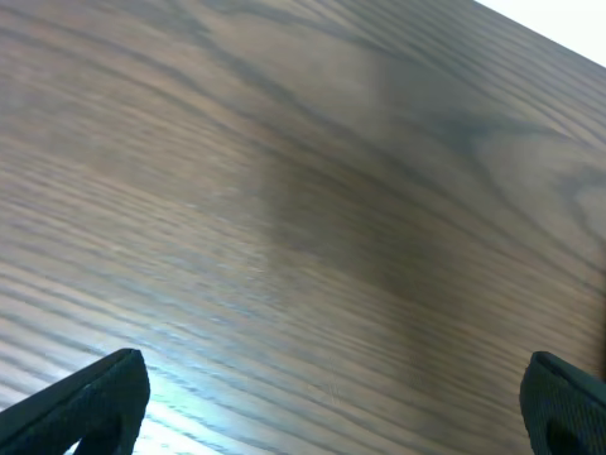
Query: What is the distance between the camera and the surface at <605, 262> (millimetres)?
Result: 262 mm
Query: What is the distance between the camera and the surface at <11, 101> (millimetres)?
Result: 234 mm
Query: What is the distance between the camera and the surface at <111, 298> (millimetres)?
Result: 227 mm
Query: What is the distance between the camera and the surface at <533, 384> (millimetres)?
Result: 87 mm
Query: What is the distance between the camera and the surface at <590, 197> (millimetres)?
Result: 267 mm
Query: What is the distance between the camera and the surface at <95, 252> (millimetres)?
Result: 229 mm
Query: From where this photo was taken, how far away is the surface at <268, 154> (millimetres)?
Result: 246 mm
